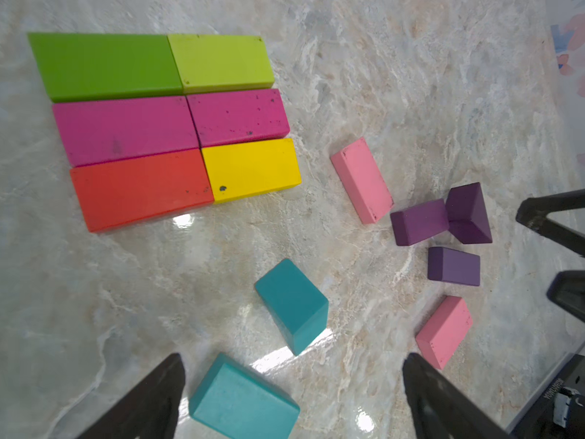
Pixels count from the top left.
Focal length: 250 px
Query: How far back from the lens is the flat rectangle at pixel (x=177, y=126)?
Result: The depth is 138 millimeters.
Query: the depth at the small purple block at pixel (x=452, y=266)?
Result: Depth: 229 millimeters.
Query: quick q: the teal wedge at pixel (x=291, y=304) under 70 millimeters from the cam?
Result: No
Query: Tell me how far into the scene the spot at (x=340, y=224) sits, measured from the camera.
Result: Maybe 197 millimeters.
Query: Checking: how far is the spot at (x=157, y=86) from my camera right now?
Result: Somewhere near 136 millimeters.
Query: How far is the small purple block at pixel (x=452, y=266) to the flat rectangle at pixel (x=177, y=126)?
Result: Straight line: 249 millimeters.
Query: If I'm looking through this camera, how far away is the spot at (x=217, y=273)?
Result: Roughly 154 millimeters.
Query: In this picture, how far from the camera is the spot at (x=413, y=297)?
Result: About 224 millimeters.
